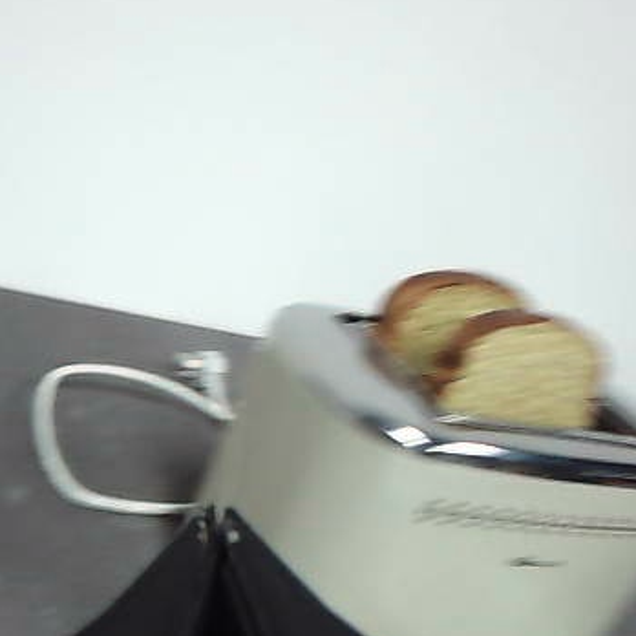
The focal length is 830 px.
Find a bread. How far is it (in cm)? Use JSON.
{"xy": [518, 373], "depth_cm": 42.1}
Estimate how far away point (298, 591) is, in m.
0.102
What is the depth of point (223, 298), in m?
0.929
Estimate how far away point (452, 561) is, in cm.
39.9
